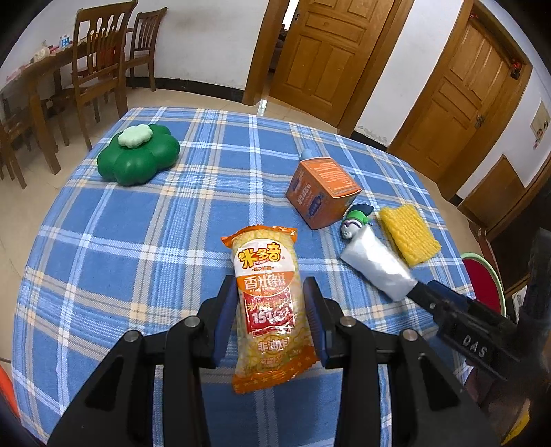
Which of these is closer to the viewer: point (156, 179) or point (417, 285)?
=> point (417, 285)
which is deeper point (284, 194) or point (377, 163)
=> point (377, 163)
Compute the norm of the vector from point (417, 285) to point (284, 194). [mm] A rough figure will do. Number only.
=> 158
If I'm looking through this camera, how far away is point (373, 285), in mm? A rough figure will do. Number only.
=> 176
How far away does point (250, 319) sit from the point where this was shot, in mm? A rough figure will do. Number only.
=> 104
What distance separates point (156, 179) from point (377, 163), in mm? A rough figure will do. Number only.
=> 336
From the viewpoint of this shot, is point (230, 362) under 62mm away? Answer yes or no.
=> no
